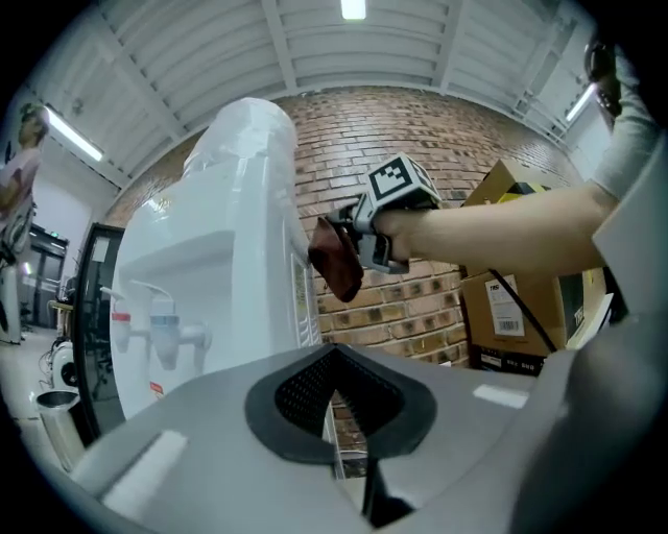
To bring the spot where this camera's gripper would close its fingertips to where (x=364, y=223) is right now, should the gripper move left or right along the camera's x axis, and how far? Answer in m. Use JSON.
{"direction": "right", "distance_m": 0.035}

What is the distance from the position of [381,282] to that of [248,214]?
0.457 meters

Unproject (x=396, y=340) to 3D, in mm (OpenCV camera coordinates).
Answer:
(199, 241, 454)

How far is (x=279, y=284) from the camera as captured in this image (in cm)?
13.9

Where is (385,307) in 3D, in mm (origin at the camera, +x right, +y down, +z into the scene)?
(168, 136, 484)

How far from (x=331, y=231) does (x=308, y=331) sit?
167 millimetres

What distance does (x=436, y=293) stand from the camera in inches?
18.82

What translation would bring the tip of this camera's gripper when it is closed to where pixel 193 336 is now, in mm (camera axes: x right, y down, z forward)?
(-141, 15, 3)

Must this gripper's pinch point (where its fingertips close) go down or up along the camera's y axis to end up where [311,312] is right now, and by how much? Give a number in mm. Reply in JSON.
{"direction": "down", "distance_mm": 36}

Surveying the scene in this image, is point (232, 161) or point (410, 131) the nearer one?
point (232, 161)

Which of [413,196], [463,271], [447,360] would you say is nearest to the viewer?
[413,196]

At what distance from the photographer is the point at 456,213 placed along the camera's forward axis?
153mm

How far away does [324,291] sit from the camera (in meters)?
0.514

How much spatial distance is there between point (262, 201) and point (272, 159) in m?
0.229

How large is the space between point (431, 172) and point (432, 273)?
500 millimetres

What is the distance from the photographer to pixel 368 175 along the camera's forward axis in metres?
0.207

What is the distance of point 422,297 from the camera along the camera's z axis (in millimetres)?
480

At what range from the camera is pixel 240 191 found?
0.130m

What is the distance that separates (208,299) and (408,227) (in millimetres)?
246

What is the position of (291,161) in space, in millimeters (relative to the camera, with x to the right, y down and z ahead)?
(-106, -264, 350)

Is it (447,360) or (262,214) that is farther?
(447,360)

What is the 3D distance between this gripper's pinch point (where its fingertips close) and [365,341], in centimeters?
40.9

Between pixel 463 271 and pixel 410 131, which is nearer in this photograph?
pixel 463 271

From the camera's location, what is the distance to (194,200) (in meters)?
0.130

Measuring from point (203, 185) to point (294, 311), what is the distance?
18.1cm

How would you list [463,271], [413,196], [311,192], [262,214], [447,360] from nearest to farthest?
1. [262,214]
2. [413,196]
3. [447,360]
4. [463,271]
5. [311,192]

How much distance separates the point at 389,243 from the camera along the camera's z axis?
21.7 centimetres
